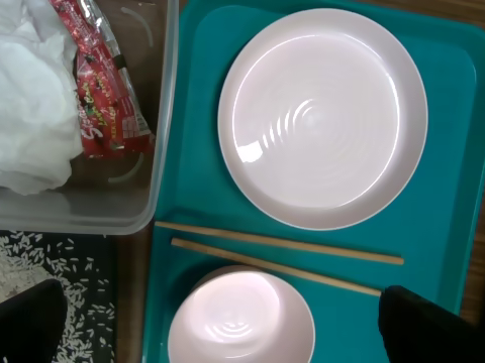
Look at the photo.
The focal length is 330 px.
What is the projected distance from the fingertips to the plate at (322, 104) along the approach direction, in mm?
~226 mm
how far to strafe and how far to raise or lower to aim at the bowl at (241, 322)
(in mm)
Right 17 mm, then down 181 mm
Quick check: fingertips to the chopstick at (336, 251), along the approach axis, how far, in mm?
~182 mm
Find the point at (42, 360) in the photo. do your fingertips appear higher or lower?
Higher
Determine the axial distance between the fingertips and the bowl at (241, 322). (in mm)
~147 mm
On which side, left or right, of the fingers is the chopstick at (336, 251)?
Right
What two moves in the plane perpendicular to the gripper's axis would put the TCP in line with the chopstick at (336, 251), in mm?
Right 108 mm, then down 125 mm
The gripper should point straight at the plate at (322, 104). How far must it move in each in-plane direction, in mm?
Right 89 mm, then up 5 mm
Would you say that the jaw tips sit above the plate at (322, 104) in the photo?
No
